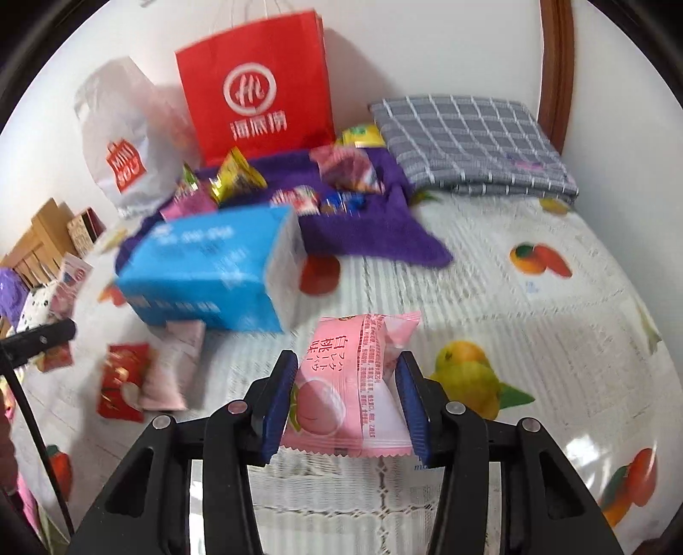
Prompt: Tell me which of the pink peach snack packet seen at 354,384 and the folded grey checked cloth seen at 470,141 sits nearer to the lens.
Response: The pink peach snack packet

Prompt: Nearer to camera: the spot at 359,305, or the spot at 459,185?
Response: The spot at 359,305

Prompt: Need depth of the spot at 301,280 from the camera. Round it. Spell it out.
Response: Twenty-two centimetres

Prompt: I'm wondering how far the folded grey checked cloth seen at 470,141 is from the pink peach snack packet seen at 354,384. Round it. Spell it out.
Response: Forty-two centimetres

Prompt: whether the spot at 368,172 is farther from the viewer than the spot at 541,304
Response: Yes

